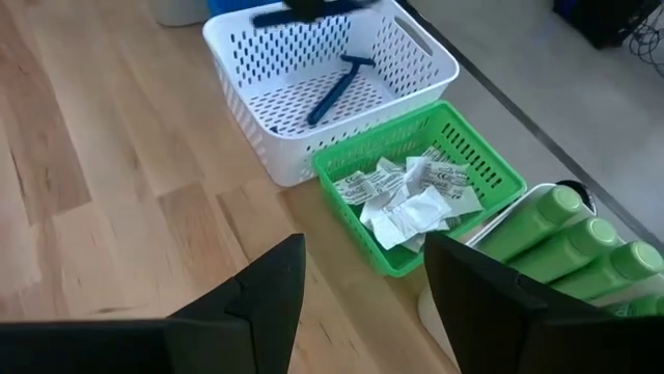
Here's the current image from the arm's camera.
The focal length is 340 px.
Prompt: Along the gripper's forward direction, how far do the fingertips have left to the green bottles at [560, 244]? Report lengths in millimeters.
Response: 110 mm

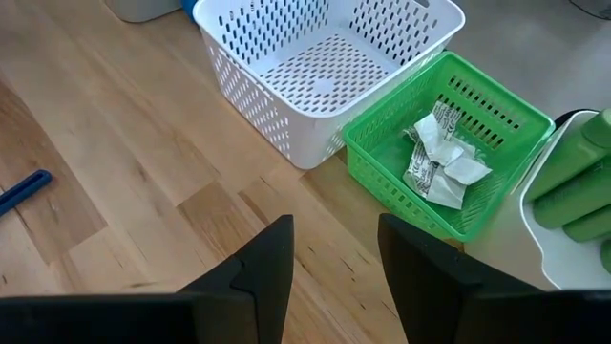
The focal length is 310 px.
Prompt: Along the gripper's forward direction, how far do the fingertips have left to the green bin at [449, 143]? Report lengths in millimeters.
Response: 180 mm

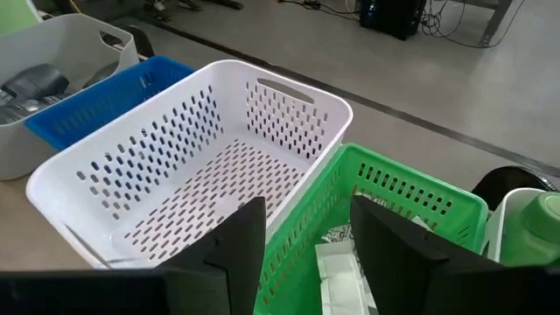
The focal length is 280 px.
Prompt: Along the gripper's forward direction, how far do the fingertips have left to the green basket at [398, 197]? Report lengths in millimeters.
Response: 113 mm

